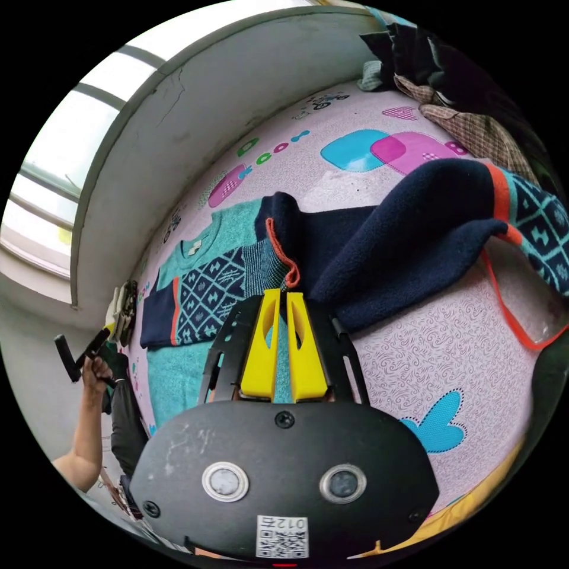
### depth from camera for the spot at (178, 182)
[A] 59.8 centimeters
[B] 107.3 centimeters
A

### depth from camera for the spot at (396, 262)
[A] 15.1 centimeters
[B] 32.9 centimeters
A

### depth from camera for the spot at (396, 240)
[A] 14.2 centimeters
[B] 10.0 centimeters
A

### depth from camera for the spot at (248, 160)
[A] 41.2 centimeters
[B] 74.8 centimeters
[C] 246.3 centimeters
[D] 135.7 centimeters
A

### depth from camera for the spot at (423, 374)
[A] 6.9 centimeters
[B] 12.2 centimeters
B

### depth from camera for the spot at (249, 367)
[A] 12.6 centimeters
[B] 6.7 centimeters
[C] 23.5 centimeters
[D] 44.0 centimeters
B

